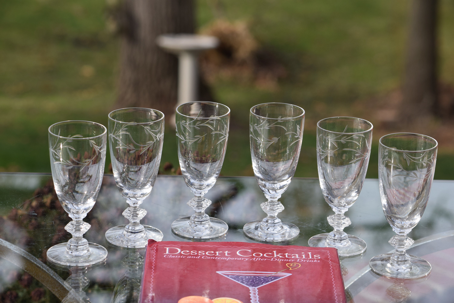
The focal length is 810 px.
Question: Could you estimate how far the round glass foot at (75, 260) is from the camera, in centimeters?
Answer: 82.0 cm

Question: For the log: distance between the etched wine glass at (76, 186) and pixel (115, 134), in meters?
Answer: 0.069 m

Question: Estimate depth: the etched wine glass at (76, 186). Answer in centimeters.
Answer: 80.8 cm

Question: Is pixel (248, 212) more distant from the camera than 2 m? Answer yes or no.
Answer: no

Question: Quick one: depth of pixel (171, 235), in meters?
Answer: 0.883 m

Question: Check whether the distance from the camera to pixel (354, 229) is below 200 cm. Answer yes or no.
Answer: yes

